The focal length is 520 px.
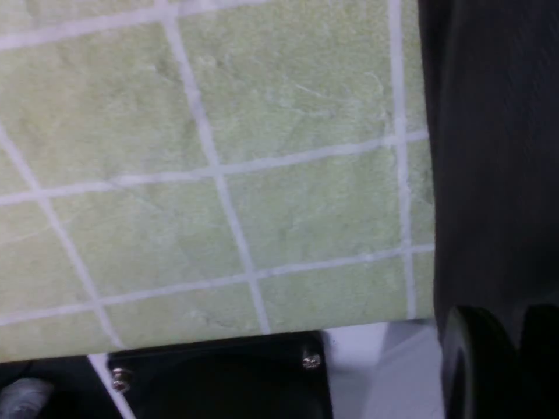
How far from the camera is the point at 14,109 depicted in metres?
0.127

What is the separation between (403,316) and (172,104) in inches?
4.01

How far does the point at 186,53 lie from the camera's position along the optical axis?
0.119 m

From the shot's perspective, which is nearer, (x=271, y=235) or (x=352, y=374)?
(x=271, y=235)

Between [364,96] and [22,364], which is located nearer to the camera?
[364,96]

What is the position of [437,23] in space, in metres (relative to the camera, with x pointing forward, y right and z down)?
(0.114, 0.035, -0.041)

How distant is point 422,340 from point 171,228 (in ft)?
0.321

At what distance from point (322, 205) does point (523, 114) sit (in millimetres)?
55

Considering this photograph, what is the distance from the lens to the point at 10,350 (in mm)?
180

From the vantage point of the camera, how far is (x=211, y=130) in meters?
0.131

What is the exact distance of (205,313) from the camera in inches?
6.74

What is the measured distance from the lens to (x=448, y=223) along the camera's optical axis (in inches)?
5.65

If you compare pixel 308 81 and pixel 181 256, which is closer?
pixel 308 81

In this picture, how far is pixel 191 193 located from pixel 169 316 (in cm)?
5.0

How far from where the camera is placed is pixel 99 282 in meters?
0.162

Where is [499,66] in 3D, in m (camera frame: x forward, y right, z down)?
(0.115, 0.049, -0.032)

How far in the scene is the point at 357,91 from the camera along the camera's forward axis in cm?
12.5

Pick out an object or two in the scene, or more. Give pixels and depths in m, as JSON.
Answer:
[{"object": "shirt", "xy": [555, 146], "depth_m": 0.126}]
